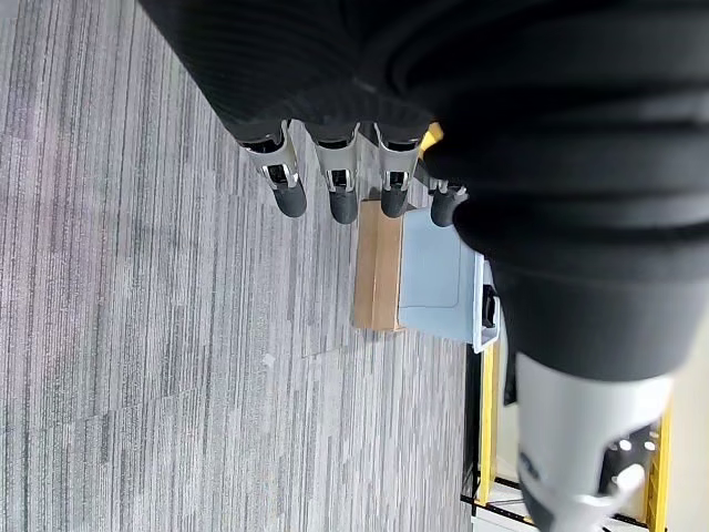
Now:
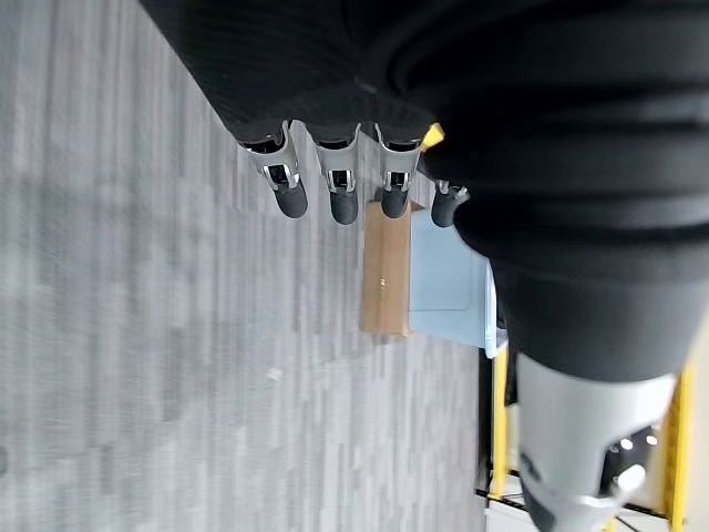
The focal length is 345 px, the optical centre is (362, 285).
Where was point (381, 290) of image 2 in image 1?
[373, 287]
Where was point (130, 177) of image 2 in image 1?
[141, 161]
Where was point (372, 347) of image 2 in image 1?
[363, 343]
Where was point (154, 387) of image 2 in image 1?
[155, 362]
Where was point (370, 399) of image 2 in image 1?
[360, 394]
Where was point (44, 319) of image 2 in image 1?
[56, 288]
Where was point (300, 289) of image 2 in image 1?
[296, 280]
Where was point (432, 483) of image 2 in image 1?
[419, 485]
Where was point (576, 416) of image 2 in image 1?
on the gripper
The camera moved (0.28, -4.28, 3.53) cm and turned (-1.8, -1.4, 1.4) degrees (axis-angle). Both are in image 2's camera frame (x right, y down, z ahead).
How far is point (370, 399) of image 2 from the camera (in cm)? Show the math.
Match in image 1: (360, 394)
Lens distortion: small
Without the rotation = (360, 394) rotated by (1.8, 1.4, -1.4) degrees = (371, 382)
Parallax in y = 382 - 399 = -17 px
Pixels from centre = 382 - 285 = 97 px
Depth = (focal length * move down - pixels from centre * move ahead) / parallax = (345 * (-4.28) - 97 * 3.53) / (-17) = (-1476.6 - 342.41) / (-17) = -1819.01 / (-17) = 107.0 cm
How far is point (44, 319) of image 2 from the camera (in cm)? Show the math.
Match in image 1: (56, 288)
Lens distortion: small
Without the rotation = (56, 288) rotated by (1.8, 1.4, -1.4) degrees = (71, 284)
Parallax in y = 284 - 319 = -35 px
Pixels from centre = 284 - 285 = -1 px
Depth = (focal length * move down - pixels from centre * move ahead) / parallax = (345 * (-4.28) - (-1) * 3.53) / (-35) = (-1476.6 - (-3.53)) / (-35) = -1473.07 / (-35) = 42.1 cm
